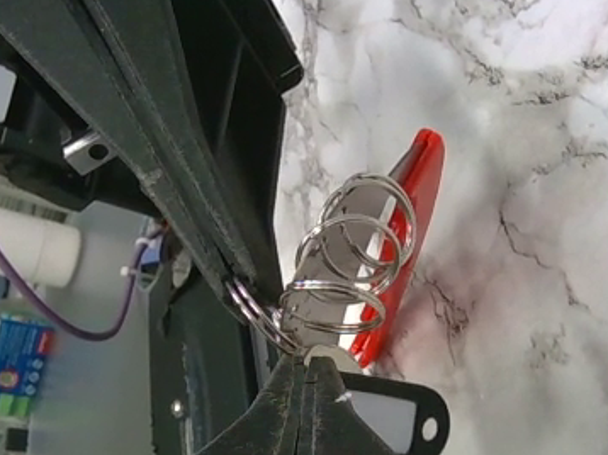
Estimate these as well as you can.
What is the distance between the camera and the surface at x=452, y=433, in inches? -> ~8.8 in
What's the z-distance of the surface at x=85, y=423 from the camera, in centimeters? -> ~60.9 cm
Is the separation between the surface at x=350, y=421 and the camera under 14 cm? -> yep
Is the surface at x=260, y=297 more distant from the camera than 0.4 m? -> nope
